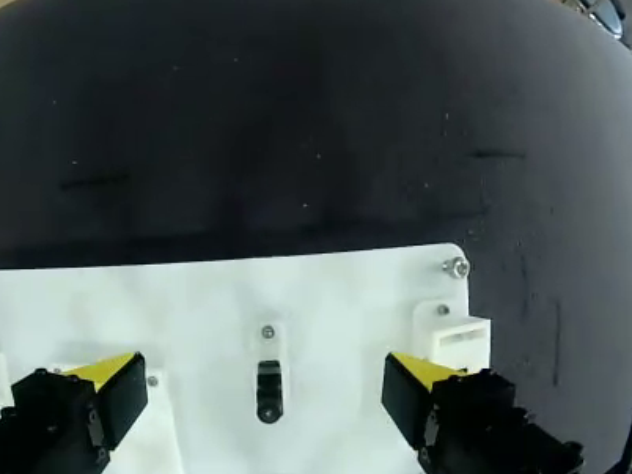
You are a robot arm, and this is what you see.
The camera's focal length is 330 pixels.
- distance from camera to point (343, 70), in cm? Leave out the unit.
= 15.5
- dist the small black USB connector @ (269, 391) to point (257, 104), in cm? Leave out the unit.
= 12.3
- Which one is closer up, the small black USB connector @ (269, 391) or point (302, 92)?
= small black USB connector @ (269, 391)
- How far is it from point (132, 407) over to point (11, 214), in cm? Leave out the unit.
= 13.2
